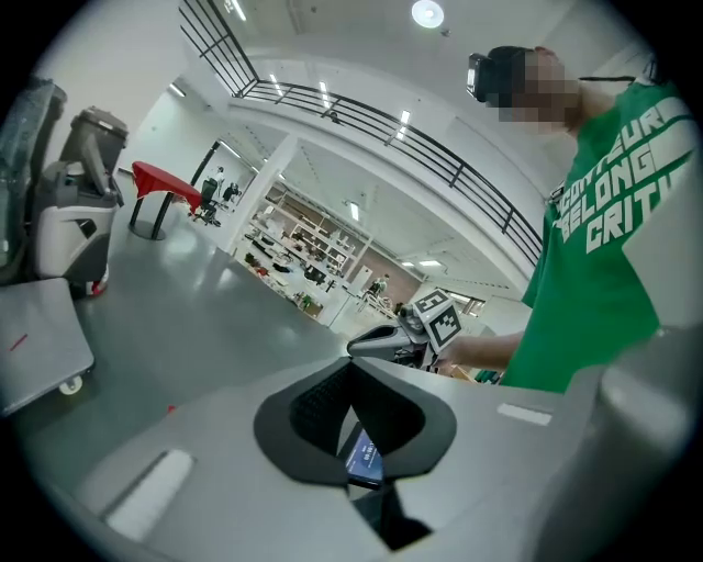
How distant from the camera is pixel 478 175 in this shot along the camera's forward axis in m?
2.288

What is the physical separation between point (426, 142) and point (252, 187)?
3114 mm

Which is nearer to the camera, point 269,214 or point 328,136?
point 328,136

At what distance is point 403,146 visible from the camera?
7.606ft

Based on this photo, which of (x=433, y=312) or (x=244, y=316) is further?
(x=244, y=316)

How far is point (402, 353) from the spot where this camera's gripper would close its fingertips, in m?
0.188

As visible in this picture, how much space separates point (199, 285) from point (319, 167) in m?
3.660

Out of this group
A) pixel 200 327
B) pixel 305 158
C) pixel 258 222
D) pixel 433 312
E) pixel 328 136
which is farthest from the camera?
pixel 305 158

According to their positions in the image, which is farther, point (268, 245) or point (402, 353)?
point (268, 245)

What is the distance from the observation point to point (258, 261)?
2.856 meters

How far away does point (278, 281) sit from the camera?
3081 millimetres

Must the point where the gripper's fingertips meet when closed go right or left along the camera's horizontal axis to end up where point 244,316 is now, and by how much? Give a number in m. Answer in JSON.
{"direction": "left", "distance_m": 1.122}

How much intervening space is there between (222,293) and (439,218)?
9.942ft

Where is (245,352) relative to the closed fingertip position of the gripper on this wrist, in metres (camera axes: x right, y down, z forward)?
(-0.868, 0.544, 1.041)

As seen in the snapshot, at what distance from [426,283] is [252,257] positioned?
669.5cm

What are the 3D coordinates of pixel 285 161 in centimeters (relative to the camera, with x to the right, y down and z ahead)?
(-112.3, -199.9, 235.6)

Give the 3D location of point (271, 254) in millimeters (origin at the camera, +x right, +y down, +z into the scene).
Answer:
(-1396, -448, 2732)

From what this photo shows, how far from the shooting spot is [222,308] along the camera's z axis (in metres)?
1.391

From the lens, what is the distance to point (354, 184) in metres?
3.567

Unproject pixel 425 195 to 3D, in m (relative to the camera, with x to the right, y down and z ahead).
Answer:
(1.085, -1.227, 2.160)

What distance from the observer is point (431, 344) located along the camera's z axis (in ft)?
0.819

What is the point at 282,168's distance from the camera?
242.4 cm

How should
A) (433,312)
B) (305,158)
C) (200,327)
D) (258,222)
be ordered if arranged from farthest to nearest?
(305,158) > (258,222) > (200,327) > (433,312)

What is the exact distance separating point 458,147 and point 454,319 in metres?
3.840

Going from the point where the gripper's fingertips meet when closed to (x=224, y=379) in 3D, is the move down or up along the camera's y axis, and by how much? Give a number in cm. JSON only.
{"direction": "down", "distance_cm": 60.1}

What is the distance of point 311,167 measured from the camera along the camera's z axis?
3.765 metres

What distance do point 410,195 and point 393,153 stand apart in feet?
2.273
